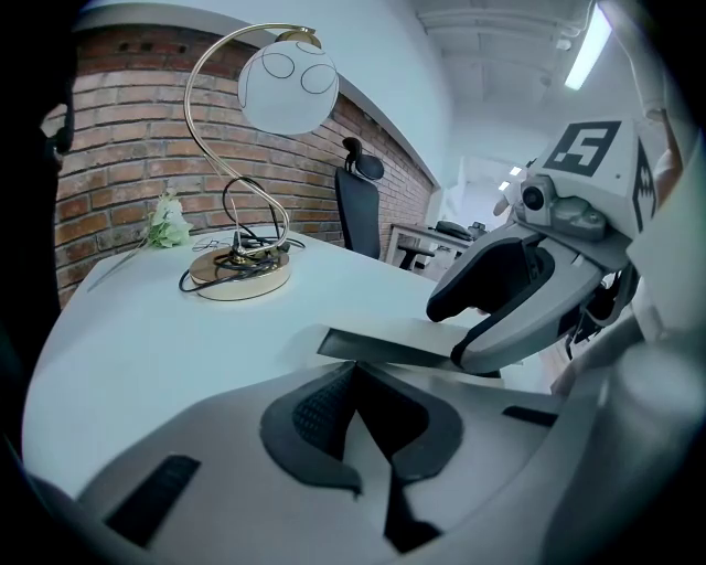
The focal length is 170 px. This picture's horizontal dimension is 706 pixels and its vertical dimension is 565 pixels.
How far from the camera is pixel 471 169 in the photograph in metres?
2.912

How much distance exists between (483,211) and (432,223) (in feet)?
6.166

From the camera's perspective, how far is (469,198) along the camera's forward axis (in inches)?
129.31

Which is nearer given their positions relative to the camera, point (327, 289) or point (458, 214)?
point (327, 289)

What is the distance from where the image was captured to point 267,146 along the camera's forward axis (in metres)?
0.486

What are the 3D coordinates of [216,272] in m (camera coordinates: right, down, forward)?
(-0.173, -0.011, 0.169)

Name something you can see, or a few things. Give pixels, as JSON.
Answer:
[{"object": "case", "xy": [385, 349]}]

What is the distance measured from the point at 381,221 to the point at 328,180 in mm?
744

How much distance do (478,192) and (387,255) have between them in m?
3.382

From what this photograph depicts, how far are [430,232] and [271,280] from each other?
5.618 ft

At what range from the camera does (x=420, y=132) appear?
1.140 m

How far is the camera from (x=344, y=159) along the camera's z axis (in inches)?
32.28

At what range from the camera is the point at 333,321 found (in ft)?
0.571

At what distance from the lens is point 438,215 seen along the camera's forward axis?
2597 mm

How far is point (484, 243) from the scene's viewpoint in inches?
4.76

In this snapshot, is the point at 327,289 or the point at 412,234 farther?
the point at 412,234

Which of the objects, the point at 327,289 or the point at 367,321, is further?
the point at 327,289

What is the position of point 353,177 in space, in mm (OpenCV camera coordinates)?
(-13, -492, 707)
